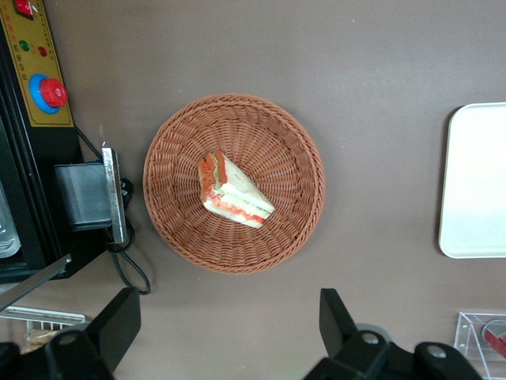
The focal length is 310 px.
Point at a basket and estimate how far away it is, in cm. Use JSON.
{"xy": [300, 142], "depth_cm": 47.5}
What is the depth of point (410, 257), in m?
0.556
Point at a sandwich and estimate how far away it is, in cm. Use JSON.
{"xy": [234, 191], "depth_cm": 42.2}
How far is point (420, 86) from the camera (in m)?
0.492
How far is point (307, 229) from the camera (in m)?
0.497
